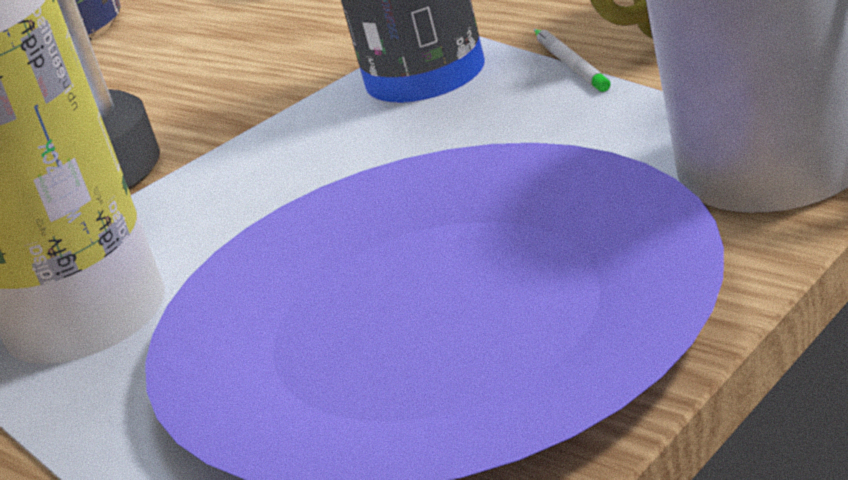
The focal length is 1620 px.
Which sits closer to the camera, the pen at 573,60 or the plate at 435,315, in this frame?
plate

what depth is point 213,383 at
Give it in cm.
64.3

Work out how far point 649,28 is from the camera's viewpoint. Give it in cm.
83.9

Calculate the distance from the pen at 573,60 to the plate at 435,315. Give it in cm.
21.4

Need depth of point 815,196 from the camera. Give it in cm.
67.1

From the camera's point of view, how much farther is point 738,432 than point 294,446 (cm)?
118.0

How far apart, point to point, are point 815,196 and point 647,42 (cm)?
19.4

